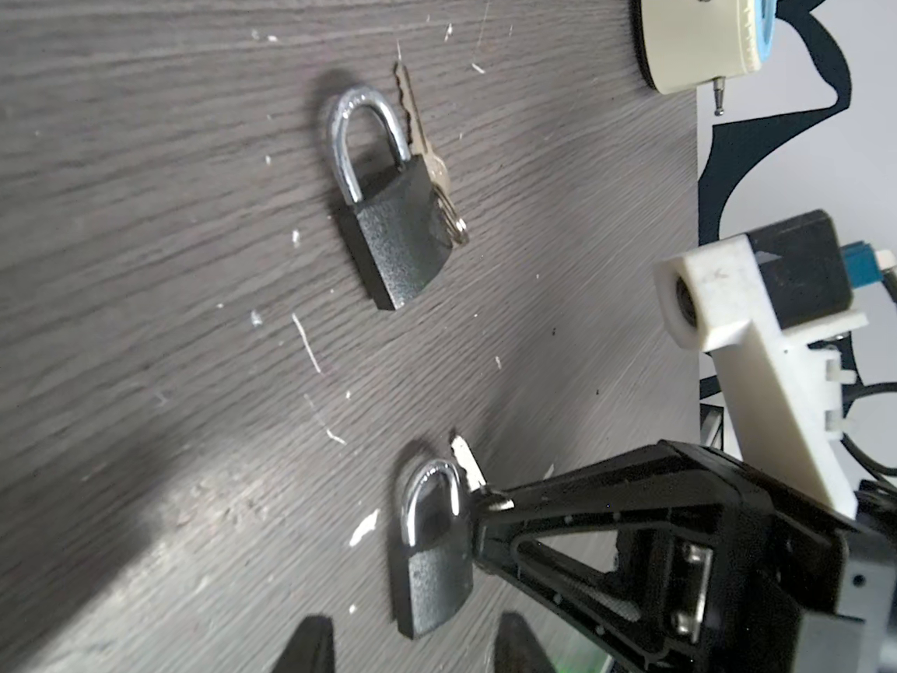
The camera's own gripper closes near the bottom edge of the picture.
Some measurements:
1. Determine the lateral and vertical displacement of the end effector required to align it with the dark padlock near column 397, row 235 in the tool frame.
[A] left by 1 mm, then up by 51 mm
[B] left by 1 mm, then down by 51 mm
A
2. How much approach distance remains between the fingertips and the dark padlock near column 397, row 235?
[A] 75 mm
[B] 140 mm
A
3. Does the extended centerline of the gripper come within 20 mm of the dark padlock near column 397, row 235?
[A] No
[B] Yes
A
